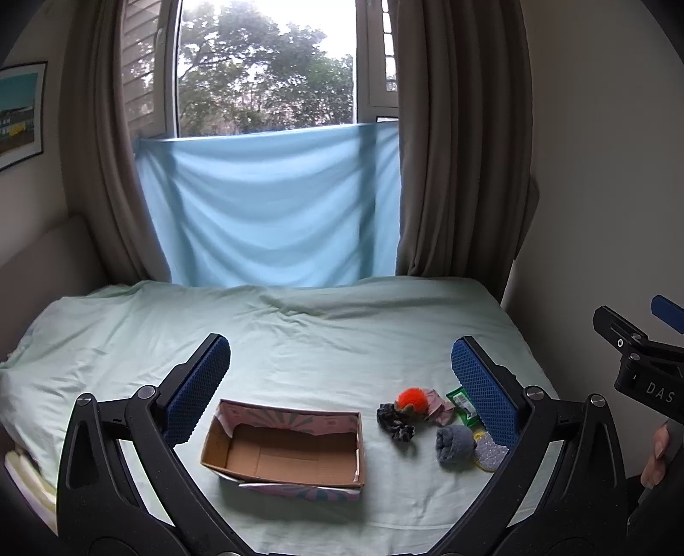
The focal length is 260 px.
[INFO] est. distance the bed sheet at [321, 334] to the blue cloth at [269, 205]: 57.4 cm
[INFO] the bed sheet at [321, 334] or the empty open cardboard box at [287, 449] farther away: The bed sheet
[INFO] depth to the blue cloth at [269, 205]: 104.6 cm
